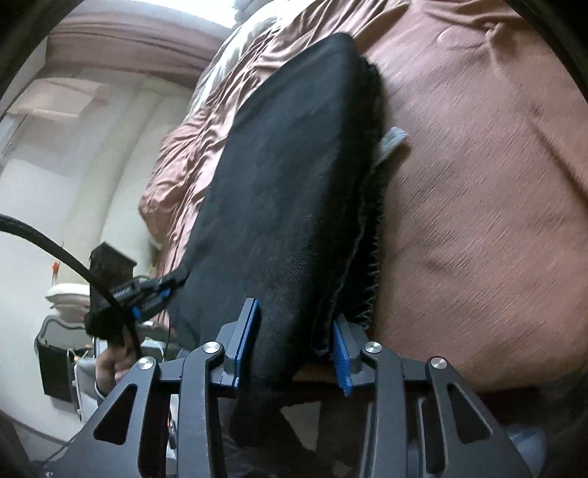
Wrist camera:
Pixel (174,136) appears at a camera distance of 97 centimetres.
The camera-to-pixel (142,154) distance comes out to 122 centimetres.
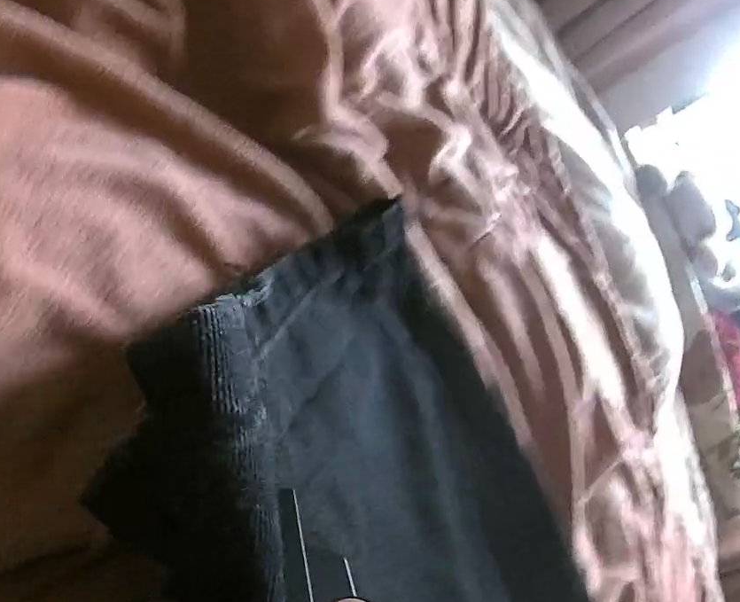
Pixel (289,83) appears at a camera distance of 22 centimetres.
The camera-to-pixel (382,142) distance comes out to 29 centimetres.
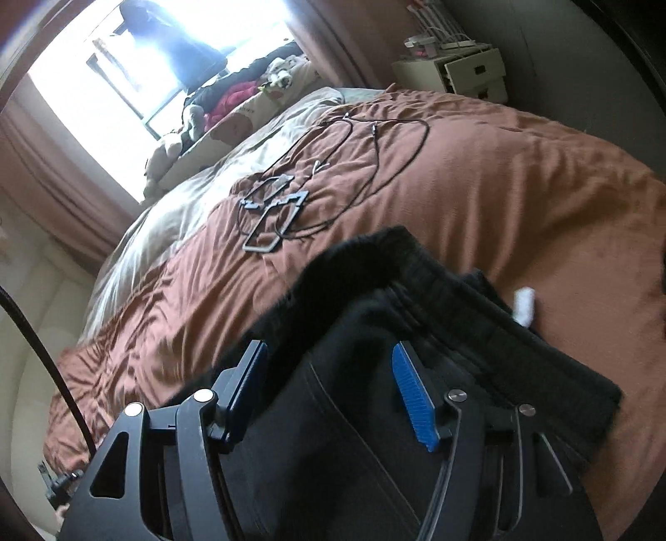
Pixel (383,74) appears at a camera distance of 91 centimetres.
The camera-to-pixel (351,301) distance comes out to 20 centimetres.
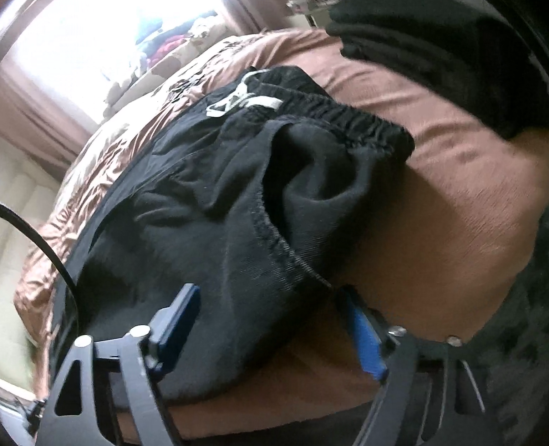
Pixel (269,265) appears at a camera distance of 11 centimetres.
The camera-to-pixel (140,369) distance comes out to 5 centimetres.
